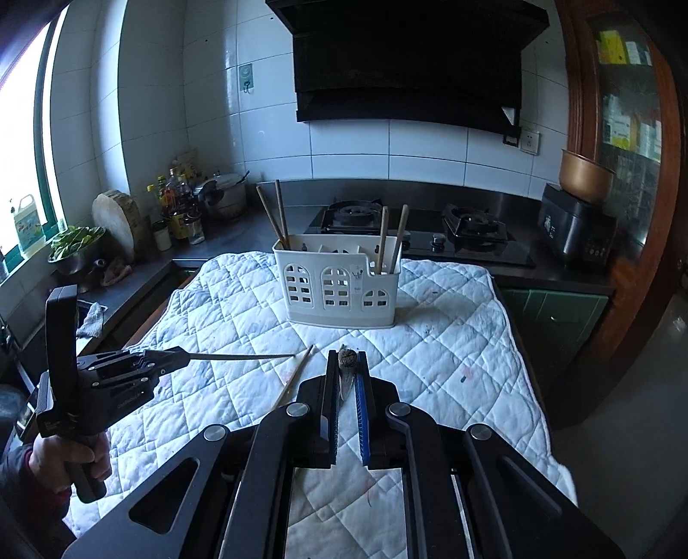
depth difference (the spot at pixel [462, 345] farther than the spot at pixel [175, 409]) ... 9 centimeters
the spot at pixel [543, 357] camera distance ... 76 centimeters
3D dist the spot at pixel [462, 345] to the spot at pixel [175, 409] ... 47 centimeters
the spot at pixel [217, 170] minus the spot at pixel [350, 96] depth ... 30 centimeters
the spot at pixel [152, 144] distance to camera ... 80 centimeters
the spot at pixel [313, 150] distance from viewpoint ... 102 centimeters
